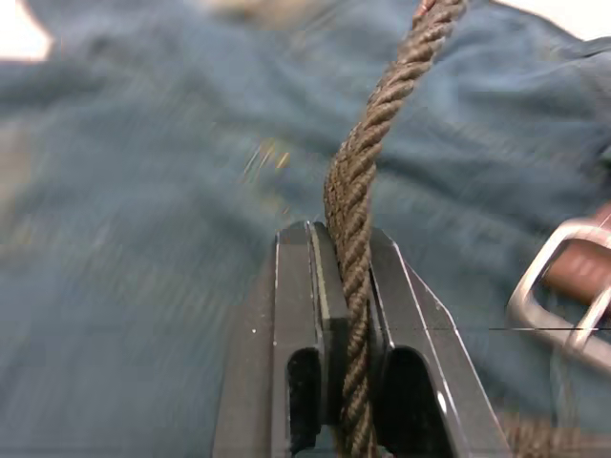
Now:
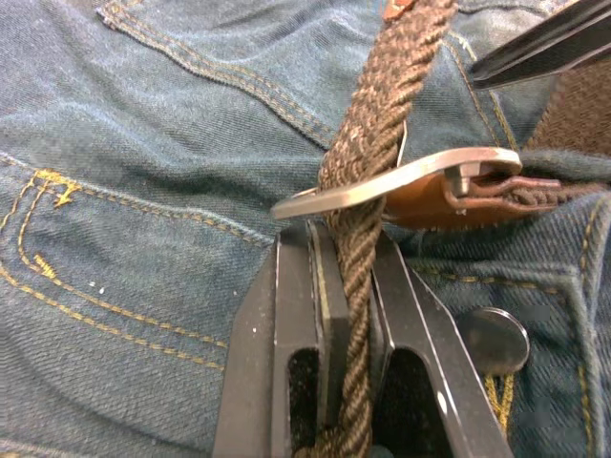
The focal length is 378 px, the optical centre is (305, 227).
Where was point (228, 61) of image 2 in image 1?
hidden
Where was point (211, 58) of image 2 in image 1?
hidden
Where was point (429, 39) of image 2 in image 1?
moved
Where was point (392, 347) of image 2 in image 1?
on the gripper
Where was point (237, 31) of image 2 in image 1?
hidden
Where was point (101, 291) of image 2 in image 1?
hidden
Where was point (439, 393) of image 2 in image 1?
on the gripper
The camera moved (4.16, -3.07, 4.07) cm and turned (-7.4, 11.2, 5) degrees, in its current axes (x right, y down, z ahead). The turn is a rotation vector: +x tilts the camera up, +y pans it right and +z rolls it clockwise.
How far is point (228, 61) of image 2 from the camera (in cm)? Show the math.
Match in image 1: hidden, so can't triangulate
Depth by eye ≈ 16.9 cm
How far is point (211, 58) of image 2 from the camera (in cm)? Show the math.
Match in image 1: hidden, so can't triangulate
Depth by eye ≈ 16.9 cm
